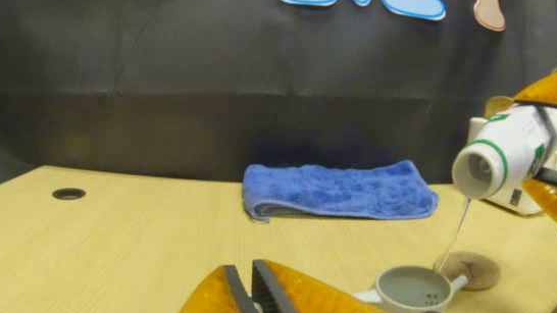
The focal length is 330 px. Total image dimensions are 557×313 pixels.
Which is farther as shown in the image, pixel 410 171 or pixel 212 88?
pixel 410 171

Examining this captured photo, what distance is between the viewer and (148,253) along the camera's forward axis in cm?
34.3

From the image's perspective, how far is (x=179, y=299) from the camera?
0.877 ft

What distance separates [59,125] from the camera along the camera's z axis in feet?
1.841

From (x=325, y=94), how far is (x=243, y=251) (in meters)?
0.385

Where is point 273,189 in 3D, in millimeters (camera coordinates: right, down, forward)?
(-6, 62, 544)

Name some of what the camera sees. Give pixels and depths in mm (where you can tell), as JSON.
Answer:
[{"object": "open teapot", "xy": [412, 285]}, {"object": "table", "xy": [0, 283], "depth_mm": 200}, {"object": "blue cloth", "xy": [337, 193], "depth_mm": 555}]

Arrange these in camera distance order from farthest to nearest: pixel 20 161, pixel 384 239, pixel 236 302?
pixel 20 161
pixel 384 239
pixel 236 302

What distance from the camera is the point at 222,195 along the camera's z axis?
0.591 meters

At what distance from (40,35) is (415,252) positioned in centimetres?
79.4

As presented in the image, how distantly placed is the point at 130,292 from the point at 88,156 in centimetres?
46.5

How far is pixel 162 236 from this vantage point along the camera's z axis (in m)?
0.394

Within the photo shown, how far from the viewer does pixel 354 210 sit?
20.52 inches

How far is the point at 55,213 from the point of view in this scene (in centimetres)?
38.7

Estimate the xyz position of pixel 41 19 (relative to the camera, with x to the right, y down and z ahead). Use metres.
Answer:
(-0.462, -0.320, 0.469)

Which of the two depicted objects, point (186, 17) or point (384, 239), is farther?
point (186, 17)

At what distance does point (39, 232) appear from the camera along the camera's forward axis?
0.320 m

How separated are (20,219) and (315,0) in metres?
0.681
